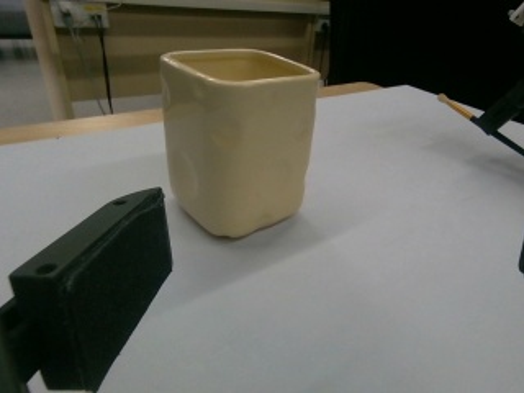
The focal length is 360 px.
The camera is 17 cm above the tabletop.
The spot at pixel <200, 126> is 8 cm above the tabletop.
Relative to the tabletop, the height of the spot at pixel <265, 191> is 4 cm.
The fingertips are 11 cm off the tabletop.
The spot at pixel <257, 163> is 6 cm above the tabletop.
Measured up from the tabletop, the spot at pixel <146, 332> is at 0 cm.
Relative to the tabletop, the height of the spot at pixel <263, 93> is 11 cm.
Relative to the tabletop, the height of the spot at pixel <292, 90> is 11 cm.
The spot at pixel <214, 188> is 5 cm above the tabletop.
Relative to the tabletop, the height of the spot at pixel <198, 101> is 10 cm.
